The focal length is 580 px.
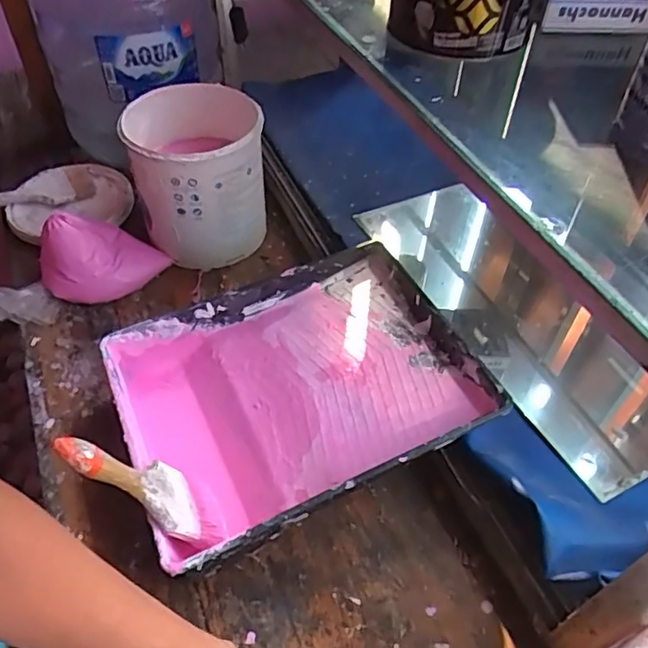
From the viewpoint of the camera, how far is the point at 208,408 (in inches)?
25.76

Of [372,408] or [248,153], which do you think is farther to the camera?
[248,153]

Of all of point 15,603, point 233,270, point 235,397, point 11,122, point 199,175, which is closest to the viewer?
point 15,603

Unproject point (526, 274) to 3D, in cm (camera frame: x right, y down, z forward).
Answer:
(41.7, -10.2, 120.1)

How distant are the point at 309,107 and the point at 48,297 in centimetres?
57.8

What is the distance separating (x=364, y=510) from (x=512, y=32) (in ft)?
1.606

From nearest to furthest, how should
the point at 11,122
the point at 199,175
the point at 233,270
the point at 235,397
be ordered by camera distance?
the point at 235,397 < the point at 199,175 < the point at 233,270 < the point at 11,122

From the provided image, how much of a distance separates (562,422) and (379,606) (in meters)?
0.580

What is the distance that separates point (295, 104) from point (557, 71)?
1.787ft

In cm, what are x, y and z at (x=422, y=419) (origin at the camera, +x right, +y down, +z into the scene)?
(9.9, 9.6, 58.7)

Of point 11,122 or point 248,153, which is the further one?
point 11,122

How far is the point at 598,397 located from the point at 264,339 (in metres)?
0.807

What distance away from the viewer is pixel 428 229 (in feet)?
4.457

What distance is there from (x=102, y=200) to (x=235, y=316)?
0.366 meters

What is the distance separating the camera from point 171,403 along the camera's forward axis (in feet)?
2.197

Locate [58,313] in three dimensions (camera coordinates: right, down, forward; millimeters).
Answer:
(-348, -14, 765)

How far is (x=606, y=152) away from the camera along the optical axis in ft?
1.543

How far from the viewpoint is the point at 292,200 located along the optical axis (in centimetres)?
88.1

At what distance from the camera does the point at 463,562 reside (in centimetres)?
56.5

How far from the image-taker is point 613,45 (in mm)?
620

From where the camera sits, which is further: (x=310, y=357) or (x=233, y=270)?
(x=233, y=270)

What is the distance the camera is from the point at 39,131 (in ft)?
3.342

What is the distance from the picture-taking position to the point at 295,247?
0.868 metres
